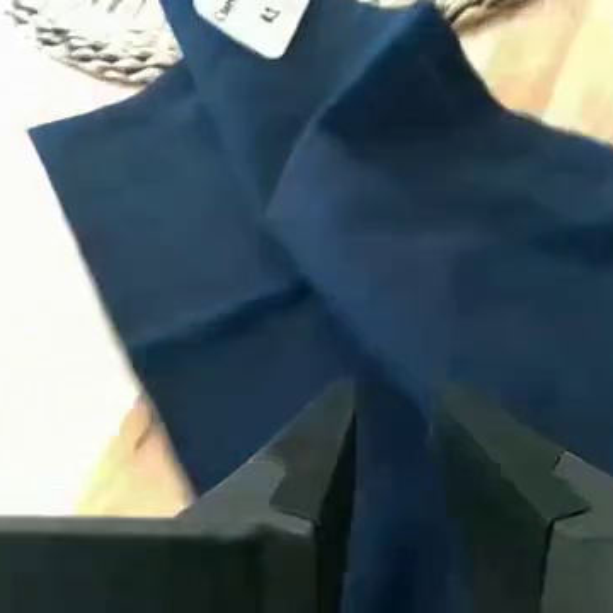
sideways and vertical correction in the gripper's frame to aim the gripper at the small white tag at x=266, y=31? Left by 4.1 centimeters, up by 8.7 centimeters.
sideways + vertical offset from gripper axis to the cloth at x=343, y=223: Left by 1.0 centimeters, up by 2.2 centimeters.
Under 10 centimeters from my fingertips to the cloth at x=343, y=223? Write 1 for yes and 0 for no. 1
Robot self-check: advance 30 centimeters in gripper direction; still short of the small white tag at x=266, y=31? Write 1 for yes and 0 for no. 0
